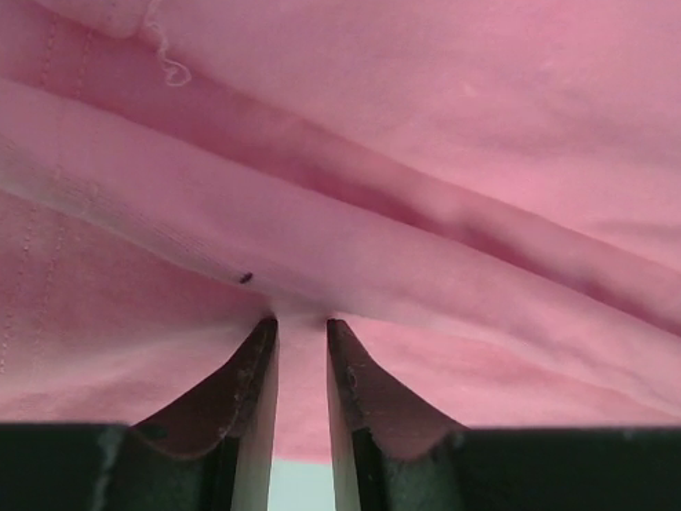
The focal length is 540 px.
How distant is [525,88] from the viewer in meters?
0.13

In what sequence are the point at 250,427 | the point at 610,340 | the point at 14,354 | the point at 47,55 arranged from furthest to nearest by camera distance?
the point at 610,340 > the point at 14,354 > the point at 47,55 > the point at 250,427

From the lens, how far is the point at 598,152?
14.5 centimetres

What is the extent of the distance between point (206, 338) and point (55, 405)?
45 mm

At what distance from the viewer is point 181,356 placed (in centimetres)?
14.3

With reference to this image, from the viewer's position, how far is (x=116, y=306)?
12.5cm

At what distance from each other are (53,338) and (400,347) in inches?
3.88

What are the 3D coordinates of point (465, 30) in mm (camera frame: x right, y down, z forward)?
(27, -49, 119)

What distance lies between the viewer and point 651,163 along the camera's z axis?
0.15 m

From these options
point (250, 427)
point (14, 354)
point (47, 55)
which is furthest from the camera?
point (14, 354)

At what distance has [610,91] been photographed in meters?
0.14

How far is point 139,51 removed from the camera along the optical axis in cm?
10.4

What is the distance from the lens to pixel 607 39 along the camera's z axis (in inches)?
5.15

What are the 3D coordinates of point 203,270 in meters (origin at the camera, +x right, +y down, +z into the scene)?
(-0.033, 0.003, 0.126)

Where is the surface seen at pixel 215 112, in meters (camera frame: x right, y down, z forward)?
(-0.027, -0.031, 0.115)

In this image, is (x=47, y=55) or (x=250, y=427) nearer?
(x=250, y=427)

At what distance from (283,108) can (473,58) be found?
1.73 inches

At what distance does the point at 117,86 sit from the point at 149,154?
1.5cm

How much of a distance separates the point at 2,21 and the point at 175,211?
4.7cm

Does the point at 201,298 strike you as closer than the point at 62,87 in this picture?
No

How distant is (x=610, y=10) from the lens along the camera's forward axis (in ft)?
0.42

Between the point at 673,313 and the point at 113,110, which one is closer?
the point at 113,110

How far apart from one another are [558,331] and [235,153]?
117mm
